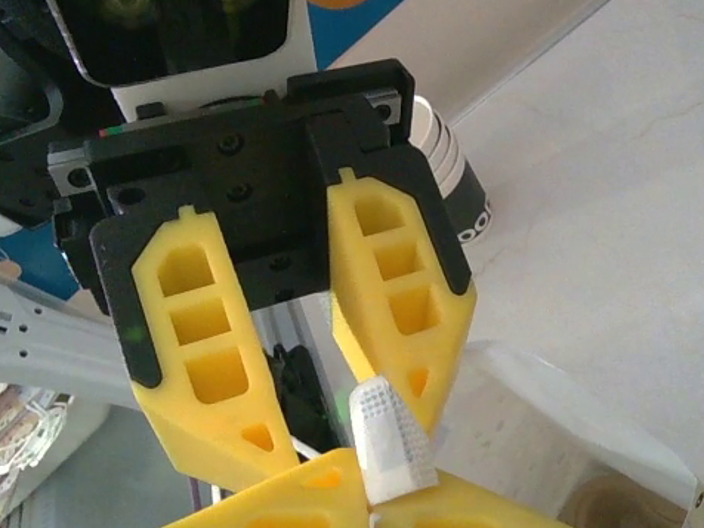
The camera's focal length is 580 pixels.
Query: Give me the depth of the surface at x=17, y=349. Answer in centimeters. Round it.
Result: Roughly 42 centimeters from the viewpoint.
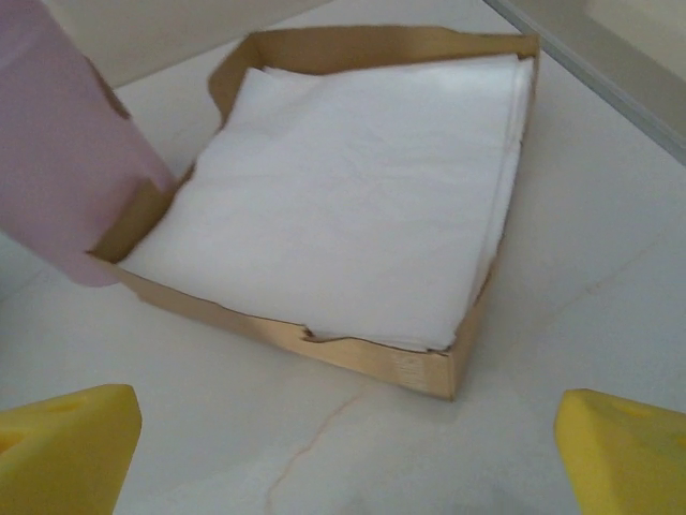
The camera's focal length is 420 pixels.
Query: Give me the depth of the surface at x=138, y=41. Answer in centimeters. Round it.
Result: Roughly 44 centimeters from the viewpoint.
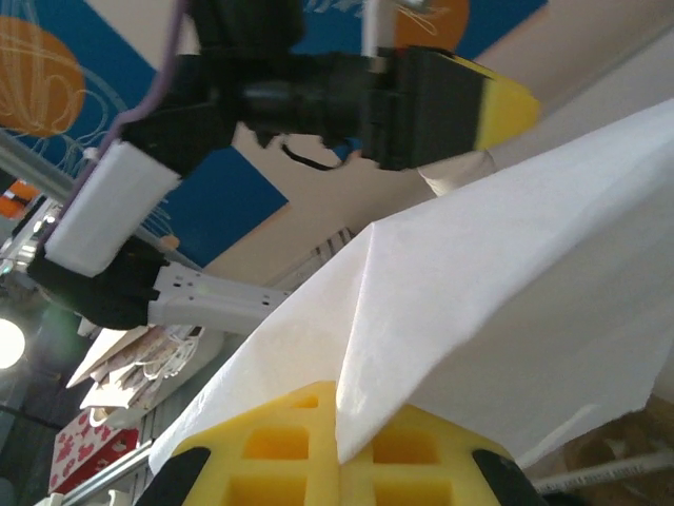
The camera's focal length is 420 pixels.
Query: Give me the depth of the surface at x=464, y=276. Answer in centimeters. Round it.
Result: Roughly 8 centimeters from the viewpoint.
